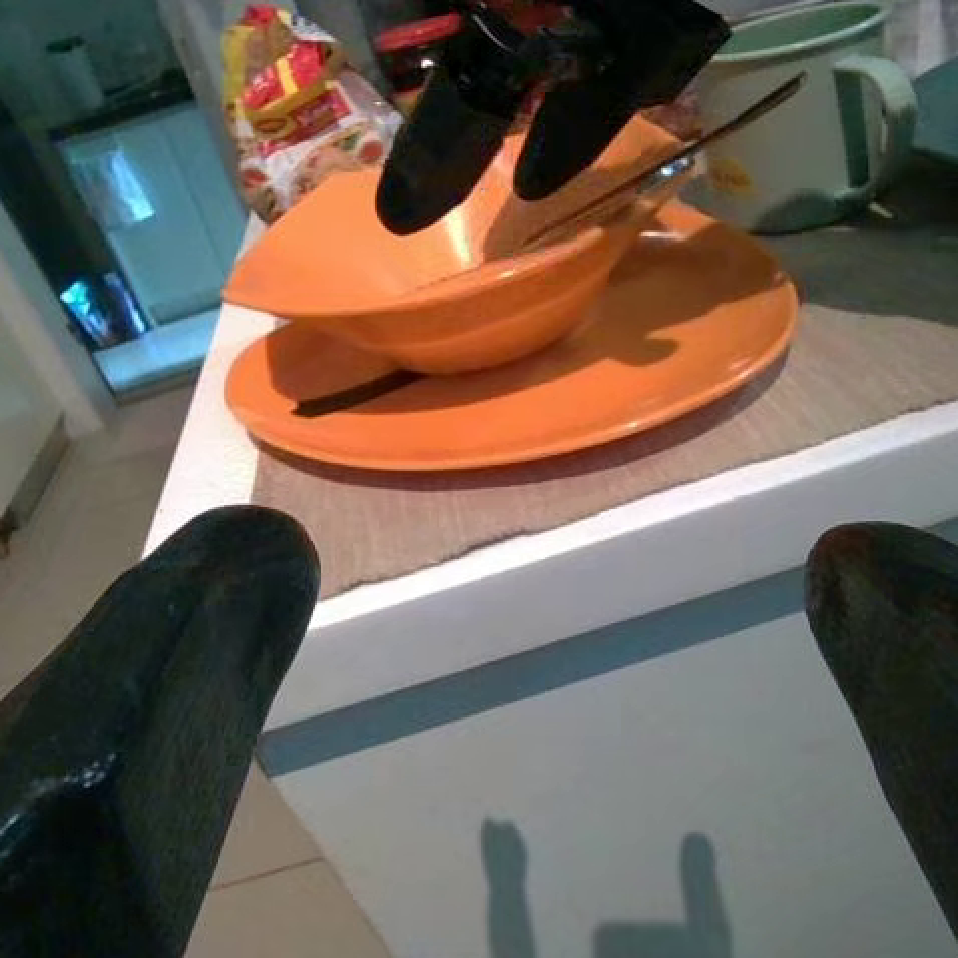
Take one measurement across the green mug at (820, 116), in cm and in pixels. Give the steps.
Actual span ≈ 8.8 cm
Edges: (702, 116), (914, 116)
Span in pixels = 914 - 702 = 212 px
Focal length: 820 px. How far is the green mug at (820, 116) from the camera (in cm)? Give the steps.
Distance from the camera = focal length * actual span / span in pixels = 820 * 8.8 / 212 = 34.0 cm
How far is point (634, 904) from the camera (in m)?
0.379
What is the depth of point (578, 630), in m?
0.248
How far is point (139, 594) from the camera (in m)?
0.074
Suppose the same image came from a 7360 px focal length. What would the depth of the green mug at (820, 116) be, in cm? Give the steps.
Distance from the camera = focal length * actual span / span in pixels = 7360 * 8.8 / 212 = 305.5 cm
